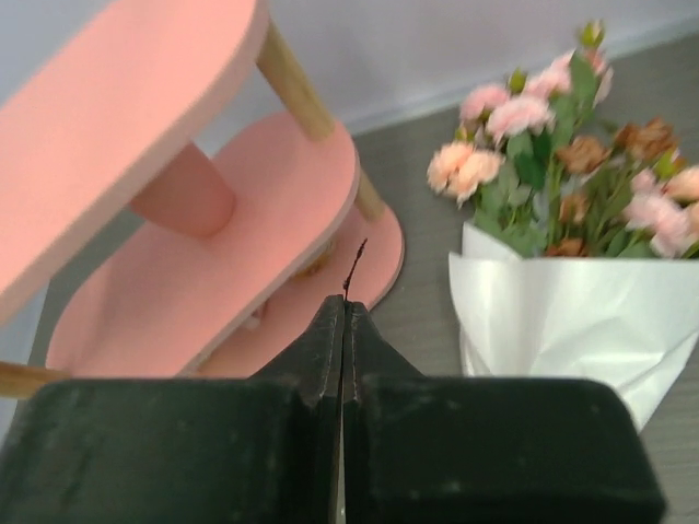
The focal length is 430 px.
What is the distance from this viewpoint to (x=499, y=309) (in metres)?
0.423

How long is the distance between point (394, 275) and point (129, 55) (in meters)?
0.347

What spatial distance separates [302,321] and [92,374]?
22.9 centimetres

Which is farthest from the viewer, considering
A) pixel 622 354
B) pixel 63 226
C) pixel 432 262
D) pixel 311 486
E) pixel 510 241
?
pixel 432 262

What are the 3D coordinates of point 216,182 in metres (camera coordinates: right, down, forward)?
(-0.122, -0.073, 0.390)

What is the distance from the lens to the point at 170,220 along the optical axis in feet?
1.230

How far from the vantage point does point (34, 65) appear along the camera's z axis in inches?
22.38

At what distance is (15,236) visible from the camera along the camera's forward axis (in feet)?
0.823

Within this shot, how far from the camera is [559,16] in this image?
0.534 meters

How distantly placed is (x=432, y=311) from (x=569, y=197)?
196 millimetres

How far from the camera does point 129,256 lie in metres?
0.455

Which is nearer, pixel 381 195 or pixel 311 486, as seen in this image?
pixel 311 486

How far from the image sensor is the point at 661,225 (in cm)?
38.9

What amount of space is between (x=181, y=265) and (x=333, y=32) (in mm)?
352

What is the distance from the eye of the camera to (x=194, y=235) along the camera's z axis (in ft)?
1.354

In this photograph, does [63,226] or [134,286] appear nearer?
[63,226]

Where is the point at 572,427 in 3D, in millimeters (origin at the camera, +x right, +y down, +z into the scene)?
(17, 12, 32)

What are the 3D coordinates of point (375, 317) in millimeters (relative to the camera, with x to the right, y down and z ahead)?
(33, 69, 532)

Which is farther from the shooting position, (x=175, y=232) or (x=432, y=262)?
(x=432, y=262)

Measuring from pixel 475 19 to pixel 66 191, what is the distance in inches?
19.93

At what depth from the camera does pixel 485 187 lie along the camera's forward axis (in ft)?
1.626

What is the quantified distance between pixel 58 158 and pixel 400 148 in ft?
1.460

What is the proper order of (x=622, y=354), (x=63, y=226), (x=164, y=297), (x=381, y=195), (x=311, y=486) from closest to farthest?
(x=311, y=486) < (x=63, y=226) < (x=622, y=354) < (x=164, y=297) < (x=381, y=195)
